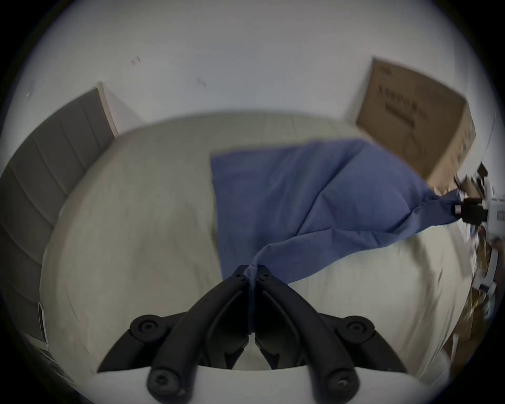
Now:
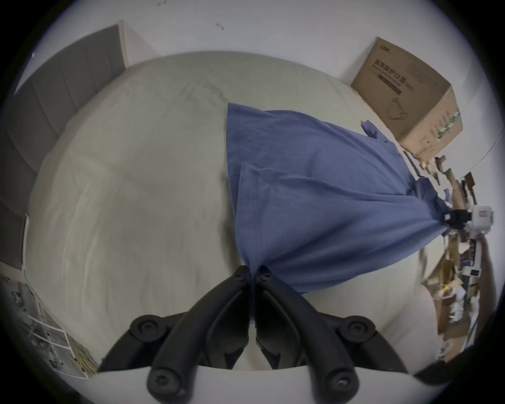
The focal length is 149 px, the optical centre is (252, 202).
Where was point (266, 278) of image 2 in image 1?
on the gripper
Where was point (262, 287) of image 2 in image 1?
on the gripper
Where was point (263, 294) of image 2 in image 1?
on the gripper
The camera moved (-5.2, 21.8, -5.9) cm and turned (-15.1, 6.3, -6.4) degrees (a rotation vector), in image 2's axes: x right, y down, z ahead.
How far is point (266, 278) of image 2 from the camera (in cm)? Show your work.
Same point in image 1: it moves with the camera, so can't triangulate
Depth by eye ≈ 8.5 cm
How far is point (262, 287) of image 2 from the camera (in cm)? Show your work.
Same point in image 1: it moves with the camera, so can't triangulate
Depth by eye ≈ 7.9 cm
